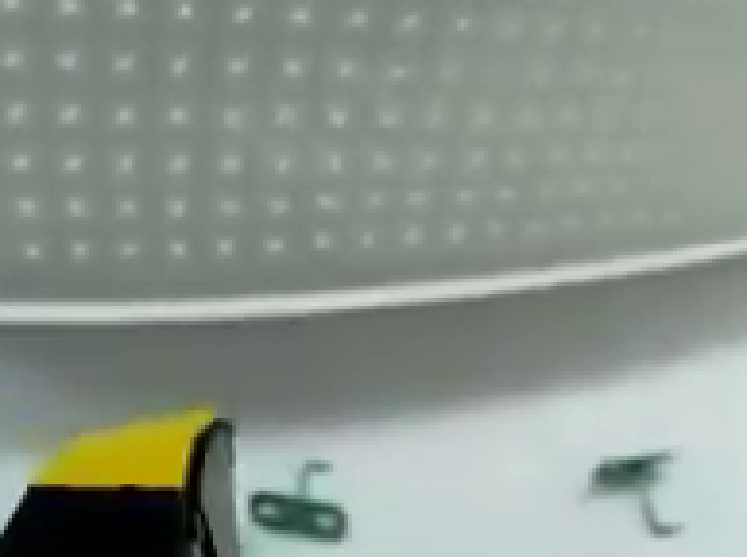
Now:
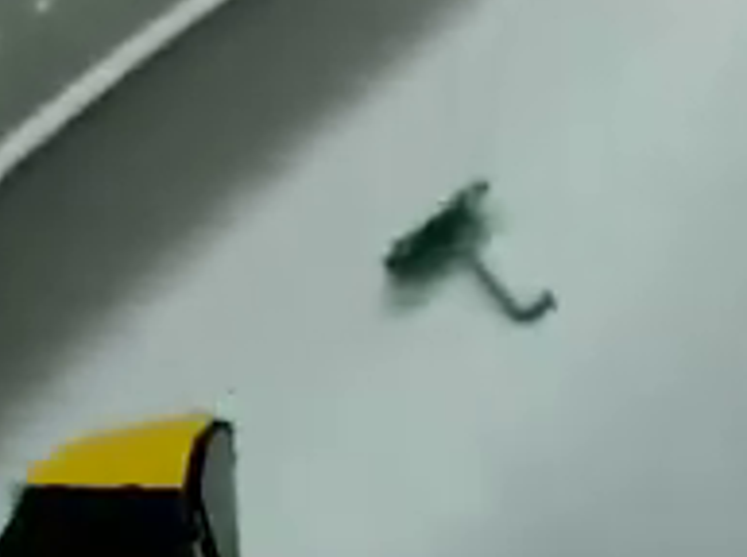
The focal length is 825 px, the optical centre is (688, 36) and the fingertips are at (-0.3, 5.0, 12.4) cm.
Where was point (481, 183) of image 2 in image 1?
[671, 453]
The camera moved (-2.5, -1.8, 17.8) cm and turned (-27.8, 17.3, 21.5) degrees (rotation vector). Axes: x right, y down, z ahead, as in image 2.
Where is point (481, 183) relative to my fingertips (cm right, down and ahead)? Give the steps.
Match in image 1: (671, 453)
Lens distortion: too large to triangulate
Estimated depth ≈ 24.7 cm
Right of the camera ≈ -6.4 cm
Down from the camera ≈ 4.6 cm
From the fingertips = (right, down, depth) - fingertips = (-6.4, 4.6, 24.7) - (-0.3, 5.0, 12.4) = (-6.1, -0.4, 12.3) cm
Would the fingertips close on that exact spot? no
